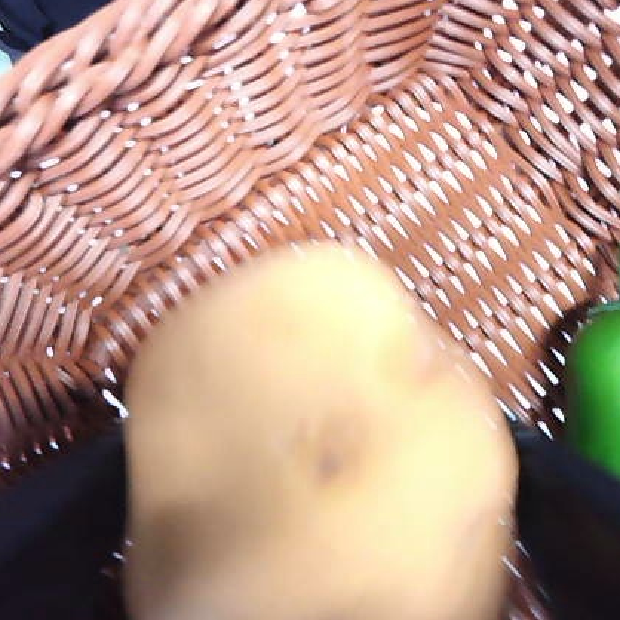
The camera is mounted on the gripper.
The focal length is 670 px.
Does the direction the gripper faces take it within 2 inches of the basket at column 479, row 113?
no

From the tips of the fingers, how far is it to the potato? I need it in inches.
1.5

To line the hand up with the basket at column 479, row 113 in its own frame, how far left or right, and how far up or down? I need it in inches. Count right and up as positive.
2.1, 2.0

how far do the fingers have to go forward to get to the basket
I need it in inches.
4.3

